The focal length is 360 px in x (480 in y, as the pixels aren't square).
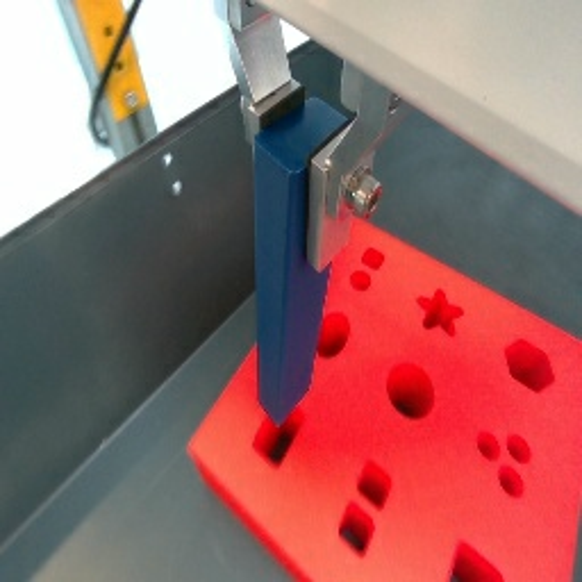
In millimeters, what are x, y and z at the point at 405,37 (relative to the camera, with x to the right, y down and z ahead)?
(24, -38, 71)

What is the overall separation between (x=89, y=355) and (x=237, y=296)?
0.472 ft

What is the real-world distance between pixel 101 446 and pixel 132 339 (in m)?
0.08

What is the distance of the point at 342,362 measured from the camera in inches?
11.05

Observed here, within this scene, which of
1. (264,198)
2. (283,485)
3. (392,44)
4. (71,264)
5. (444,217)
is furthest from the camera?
(444,217)

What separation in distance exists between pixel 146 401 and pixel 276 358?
0.19m

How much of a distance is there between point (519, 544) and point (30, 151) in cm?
42.6

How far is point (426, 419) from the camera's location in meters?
0.26

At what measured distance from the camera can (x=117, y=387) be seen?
30.4 centimetres

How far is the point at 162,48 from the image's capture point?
1.073 feet

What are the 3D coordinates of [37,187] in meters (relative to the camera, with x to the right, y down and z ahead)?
(-0.221, -0.069, 0.314)

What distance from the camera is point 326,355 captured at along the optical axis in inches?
12.82

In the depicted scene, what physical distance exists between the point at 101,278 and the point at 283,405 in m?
0.16

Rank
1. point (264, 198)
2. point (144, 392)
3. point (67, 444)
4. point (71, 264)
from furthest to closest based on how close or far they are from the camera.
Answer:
point (144, 392) → point (67, 444) → point (71, 264) → point (264, 198)

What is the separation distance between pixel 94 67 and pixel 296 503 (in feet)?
0.95

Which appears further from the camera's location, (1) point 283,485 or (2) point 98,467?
(2) point 98,467

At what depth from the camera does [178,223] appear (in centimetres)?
30.7

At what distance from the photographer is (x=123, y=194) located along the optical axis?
0.27 m

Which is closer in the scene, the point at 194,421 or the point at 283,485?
the point at 283,485

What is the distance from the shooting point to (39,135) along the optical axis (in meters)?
0.30

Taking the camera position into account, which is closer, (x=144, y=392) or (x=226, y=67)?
(x=144, y=392)

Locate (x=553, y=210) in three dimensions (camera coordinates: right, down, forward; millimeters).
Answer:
(241, -54, 314)

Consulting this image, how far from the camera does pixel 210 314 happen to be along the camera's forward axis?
35.3 cm
